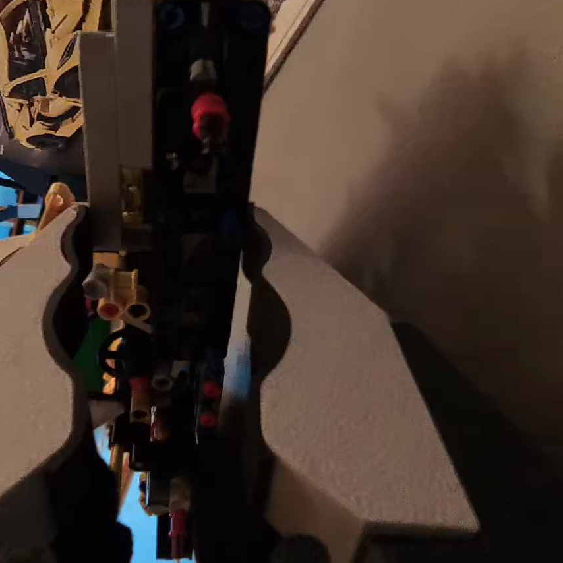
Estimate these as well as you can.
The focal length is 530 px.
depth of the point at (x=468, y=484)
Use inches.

2.9 inches from the camera.

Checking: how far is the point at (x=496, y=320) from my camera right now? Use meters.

The point at (x=496, y=320) sits about 0.134 meters away.

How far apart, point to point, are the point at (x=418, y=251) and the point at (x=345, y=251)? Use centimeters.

My estimate is 3.7 centimeters.

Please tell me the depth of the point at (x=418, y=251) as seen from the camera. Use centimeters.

Close to 16.1 centimeters.

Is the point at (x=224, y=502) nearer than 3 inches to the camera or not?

nope

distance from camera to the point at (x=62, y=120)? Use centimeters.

I'd estimate 59.8 centimeters.

